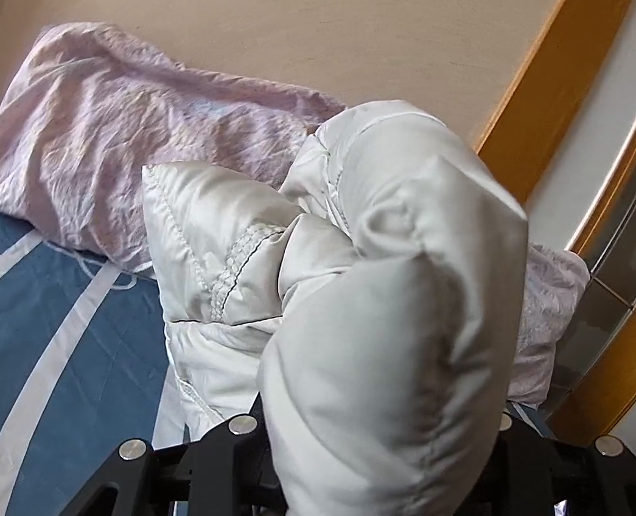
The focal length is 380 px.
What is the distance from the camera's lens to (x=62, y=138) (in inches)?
15.72

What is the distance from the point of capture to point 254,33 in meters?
0.529

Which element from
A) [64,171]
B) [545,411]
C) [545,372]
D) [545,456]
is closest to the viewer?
[545,456]

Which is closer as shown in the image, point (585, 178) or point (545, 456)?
point (545, 456)

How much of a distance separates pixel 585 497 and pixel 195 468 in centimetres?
8.3

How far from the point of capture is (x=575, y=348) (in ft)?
4.235

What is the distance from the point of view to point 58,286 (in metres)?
0.370

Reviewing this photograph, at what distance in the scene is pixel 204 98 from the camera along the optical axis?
19.11 inches

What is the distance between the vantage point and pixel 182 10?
1.636 ft

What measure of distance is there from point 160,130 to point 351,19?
1.157ft

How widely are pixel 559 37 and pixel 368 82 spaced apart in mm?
411

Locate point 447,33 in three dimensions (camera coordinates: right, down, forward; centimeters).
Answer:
(21.3, -39.7, 54.5)

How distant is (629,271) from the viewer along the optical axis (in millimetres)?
1163

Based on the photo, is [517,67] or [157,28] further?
[517,67]

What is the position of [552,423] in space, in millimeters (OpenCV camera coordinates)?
(1098, 811, 1418)

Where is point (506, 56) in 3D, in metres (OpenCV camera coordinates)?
(0.338, -0.382, 0.562)

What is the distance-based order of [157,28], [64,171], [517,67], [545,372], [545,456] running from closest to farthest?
[545,456] < [64,171] < [157,28] < [517,67] < [545,372]

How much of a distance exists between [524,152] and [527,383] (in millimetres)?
469

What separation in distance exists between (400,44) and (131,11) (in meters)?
0.476

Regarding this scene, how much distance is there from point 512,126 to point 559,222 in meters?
0.262

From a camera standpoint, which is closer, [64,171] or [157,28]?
[64,171]

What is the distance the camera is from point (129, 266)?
458 millimetres

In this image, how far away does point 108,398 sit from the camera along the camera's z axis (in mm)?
292
